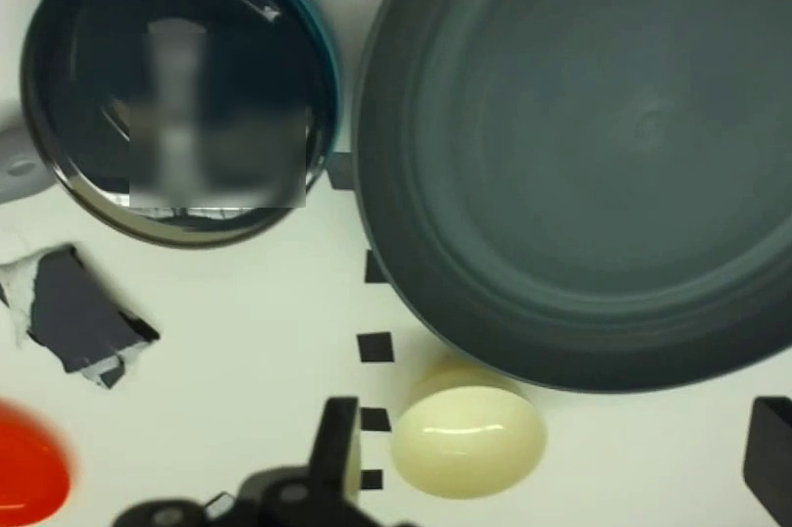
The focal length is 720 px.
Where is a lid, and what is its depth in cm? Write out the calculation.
Location: (178, 75)
Edges: (24, 110), (338, 110)
Span in the image = 338 - 24 = 314 px
Real span ≈ 11.7 cm
Depth = focal length * real span / span in the image = 720 * 11.7 / 314 = 26.8 cm
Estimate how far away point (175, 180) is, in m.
0.290
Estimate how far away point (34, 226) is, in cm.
33.2
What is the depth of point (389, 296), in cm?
36.0
